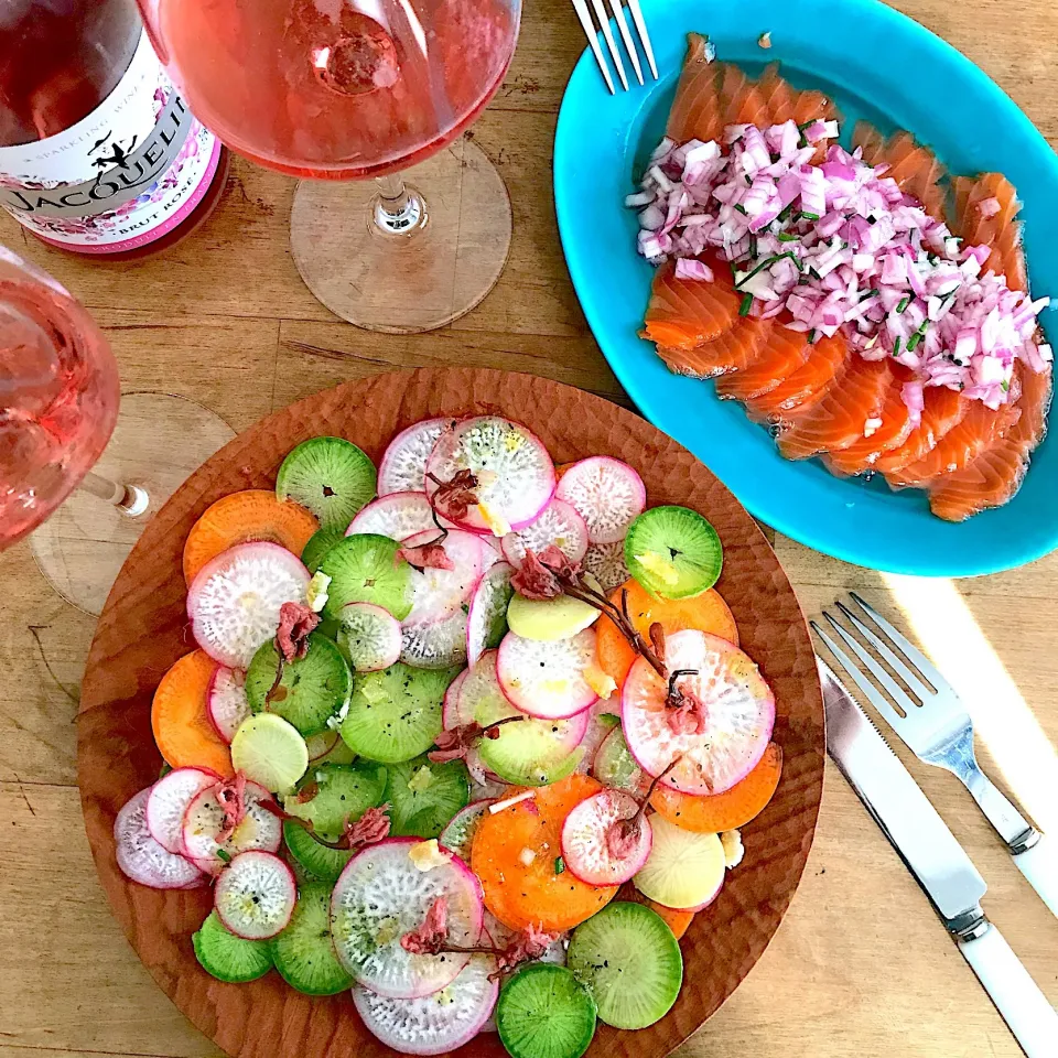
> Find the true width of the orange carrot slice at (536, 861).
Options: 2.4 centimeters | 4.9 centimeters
4.9 centimeters
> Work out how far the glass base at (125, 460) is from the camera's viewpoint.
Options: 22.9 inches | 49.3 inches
22.9 inches
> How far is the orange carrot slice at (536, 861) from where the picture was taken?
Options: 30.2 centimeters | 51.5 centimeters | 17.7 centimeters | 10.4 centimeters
51.5 centimeters
